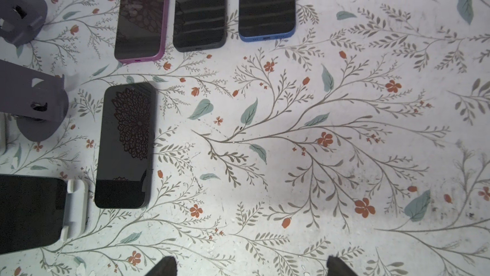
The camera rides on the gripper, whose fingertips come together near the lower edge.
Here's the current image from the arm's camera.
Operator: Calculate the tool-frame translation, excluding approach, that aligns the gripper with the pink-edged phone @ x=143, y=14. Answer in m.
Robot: 0.145 m to the left, 0.140 m up
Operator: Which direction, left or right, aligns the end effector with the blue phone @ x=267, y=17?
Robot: right
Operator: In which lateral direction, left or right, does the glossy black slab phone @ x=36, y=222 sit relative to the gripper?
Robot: left
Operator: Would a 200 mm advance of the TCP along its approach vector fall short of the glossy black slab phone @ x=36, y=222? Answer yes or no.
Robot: no
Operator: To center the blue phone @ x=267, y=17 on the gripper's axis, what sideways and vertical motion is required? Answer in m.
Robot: 0.023 m to the right, 0.132 m up
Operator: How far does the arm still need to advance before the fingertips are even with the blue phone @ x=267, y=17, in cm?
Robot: approximately 21.7 cm
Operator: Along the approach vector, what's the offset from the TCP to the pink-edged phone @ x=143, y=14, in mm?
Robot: approximately 253 mm
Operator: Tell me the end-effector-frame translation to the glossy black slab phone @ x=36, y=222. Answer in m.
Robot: 0.228 m to the left, 0.056 m down, 0.090 m forward
